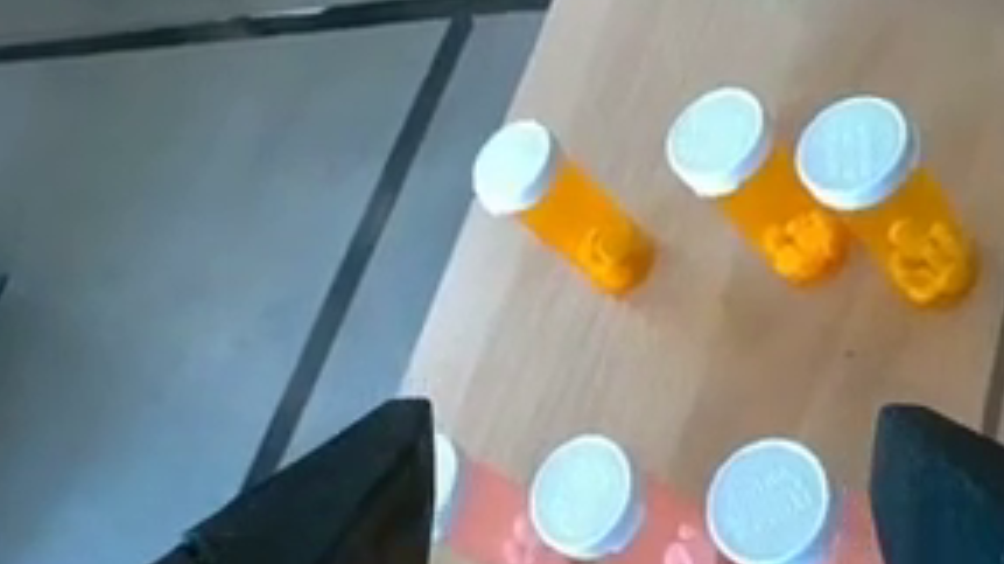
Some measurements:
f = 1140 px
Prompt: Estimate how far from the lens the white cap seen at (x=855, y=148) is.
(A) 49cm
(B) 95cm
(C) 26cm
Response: C

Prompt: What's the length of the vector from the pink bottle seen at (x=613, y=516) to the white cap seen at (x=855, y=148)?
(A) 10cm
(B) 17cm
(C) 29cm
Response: A

